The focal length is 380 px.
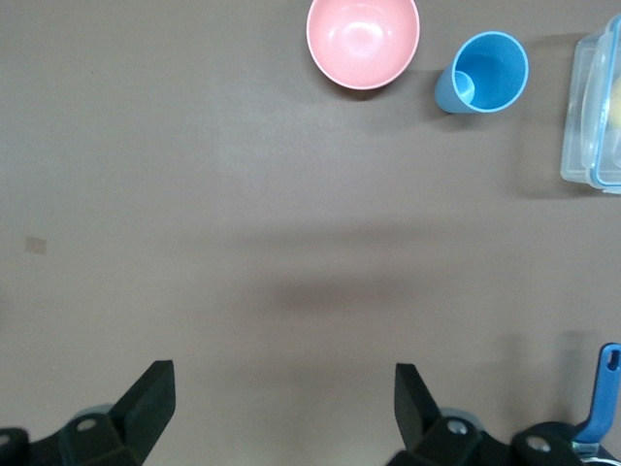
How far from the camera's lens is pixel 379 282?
55.4 centimetres

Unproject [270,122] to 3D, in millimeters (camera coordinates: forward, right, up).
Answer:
(514, -59, 153)

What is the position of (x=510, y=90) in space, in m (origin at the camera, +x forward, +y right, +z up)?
(0.423, 0.225, 0.163)

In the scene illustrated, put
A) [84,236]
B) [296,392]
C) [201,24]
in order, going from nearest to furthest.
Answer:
[201,24] → [84,236] → [296,392]

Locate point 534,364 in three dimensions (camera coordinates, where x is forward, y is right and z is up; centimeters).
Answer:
(57.7, 34.3, -20.2)

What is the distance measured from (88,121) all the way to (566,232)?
27.34 inches

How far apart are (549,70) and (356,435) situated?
0.607 m

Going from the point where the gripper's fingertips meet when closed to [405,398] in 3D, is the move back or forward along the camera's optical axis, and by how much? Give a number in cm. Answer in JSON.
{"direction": "back", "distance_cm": 3.5}

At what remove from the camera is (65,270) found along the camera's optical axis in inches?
21.64

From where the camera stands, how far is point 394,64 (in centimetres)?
46.7

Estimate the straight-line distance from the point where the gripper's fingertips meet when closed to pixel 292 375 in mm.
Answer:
446

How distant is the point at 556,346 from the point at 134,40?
2.465 feet

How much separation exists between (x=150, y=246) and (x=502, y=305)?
1.729ft

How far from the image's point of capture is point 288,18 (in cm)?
49.1

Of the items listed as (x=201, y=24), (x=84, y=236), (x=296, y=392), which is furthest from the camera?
(x=296, y=392)

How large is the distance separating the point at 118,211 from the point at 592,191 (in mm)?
677

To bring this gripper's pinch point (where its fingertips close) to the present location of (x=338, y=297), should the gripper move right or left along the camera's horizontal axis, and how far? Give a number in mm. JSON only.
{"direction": "right", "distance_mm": 48}

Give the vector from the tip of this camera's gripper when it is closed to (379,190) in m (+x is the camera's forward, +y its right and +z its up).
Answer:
(0.366, 0.105, 0.121)

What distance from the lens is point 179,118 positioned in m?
0.512

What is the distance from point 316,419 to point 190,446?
0.210 meters

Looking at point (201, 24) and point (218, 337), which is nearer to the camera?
point (201, 24)

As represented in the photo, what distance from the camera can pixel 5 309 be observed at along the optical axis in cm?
56.0

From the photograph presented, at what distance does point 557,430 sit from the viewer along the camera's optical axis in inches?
22.52

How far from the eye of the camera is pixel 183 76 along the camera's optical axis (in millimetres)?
503

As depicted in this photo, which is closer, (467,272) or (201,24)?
(201,24)

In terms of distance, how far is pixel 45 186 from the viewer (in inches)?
20.79

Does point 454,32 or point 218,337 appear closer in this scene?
point 454,32
